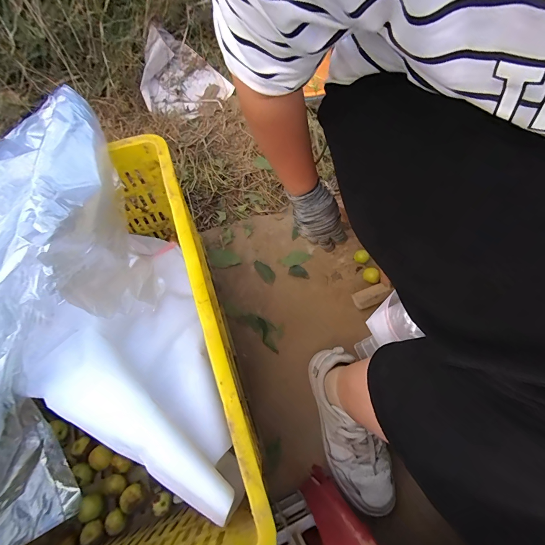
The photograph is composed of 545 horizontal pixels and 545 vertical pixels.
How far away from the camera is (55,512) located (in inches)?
13.95

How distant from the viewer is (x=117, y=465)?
0.478 metres

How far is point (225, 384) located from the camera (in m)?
0.303

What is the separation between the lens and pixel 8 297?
0.304 m

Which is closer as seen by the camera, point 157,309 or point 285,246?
point 157,309

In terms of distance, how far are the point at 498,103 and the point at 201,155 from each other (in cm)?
72.2

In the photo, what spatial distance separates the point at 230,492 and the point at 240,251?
0.459 meters

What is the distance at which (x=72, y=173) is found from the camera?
0.361 metres

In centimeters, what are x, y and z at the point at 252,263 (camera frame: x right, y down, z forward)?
(-4.4, -2.1, 66.6)

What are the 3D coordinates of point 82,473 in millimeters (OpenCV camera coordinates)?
(-302, 319, 474)

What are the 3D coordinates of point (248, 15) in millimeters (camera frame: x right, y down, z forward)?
(-17, -187, 217)

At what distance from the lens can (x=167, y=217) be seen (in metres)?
0.589

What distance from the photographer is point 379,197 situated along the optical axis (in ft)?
1.165

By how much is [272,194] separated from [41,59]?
2.704 ft

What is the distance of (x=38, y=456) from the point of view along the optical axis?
366mm

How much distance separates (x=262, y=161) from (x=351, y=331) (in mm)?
492

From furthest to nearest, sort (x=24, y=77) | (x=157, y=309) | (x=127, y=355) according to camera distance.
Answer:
(x=24, y=77)
(x=157, y=309)
(x=127, y=355)

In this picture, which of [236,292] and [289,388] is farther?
[236,292]

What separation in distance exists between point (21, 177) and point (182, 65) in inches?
27.30

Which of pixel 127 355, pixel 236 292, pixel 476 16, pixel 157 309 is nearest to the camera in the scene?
pixel 476 16

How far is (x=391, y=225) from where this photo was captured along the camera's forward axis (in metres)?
0.342

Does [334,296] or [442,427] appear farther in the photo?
[334,296]

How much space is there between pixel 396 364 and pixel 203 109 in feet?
2.808
